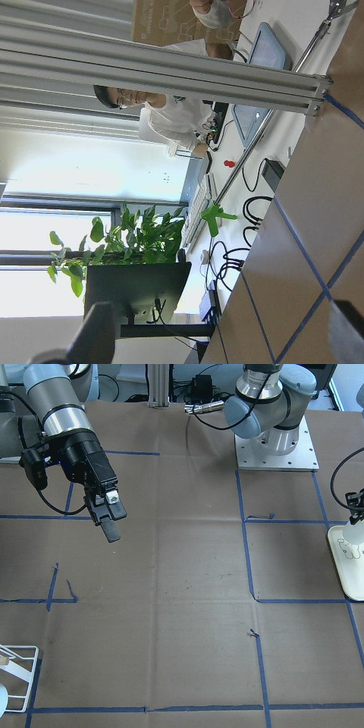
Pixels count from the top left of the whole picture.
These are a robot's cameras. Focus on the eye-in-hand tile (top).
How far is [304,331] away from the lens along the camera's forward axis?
2.152ft

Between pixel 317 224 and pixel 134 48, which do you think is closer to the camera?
pixel 134 48

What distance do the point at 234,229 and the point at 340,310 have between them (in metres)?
1.118

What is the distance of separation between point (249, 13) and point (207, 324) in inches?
43.39

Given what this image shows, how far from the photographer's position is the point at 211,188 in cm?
152.9

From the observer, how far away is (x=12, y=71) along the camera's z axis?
49.4 cm

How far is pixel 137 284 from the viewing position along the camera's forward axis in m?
1.113

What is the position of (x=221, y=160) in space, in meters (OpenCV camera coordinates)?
(0.160, -0.089, 1.435)

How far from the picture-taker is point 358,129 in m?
0.535

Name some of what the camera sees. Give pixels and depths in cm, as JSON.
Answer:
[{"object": "person", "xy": [177, 114], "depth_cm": 170.0}]

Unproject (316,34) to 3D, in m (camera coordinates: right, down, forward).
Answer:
(0.279, -0.306, 0.715)

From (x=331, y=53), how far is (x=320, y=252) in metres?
0.412

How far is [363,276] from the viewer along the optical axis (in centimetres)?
50.8

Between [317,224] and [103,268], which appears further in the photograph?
[103,268]

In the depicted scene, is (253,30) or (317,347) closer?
(317,347)

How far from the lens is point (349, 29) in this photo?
0.564m

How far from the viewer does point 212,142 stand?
1584 mm

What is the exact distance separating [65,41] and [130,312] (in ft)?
3.139
